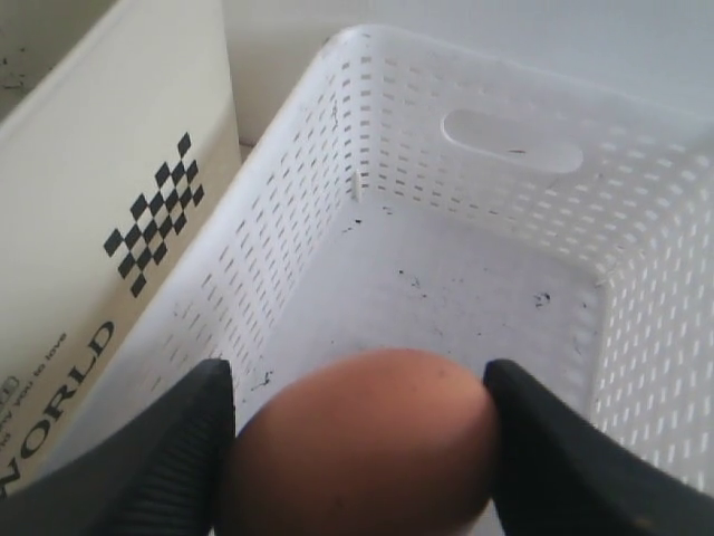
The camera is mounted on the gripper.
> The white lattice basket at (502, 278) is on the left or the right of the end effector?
In the photo, the white lattice basket at (502, 278) is found to the right of the gripper.
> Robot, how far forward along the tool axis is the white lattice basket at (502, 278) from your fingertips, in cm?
In the gripper's forward direction, the gap from the tips to the white lattice basket at (502, 278) measures 12.1 centimetres.
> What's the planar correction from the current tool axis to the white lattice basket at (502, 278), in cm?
The alignment correction needed for the white lattice basket at (502, 278) in the gripper frame is 6.5 centimetres right and 2.5 centimetres down.
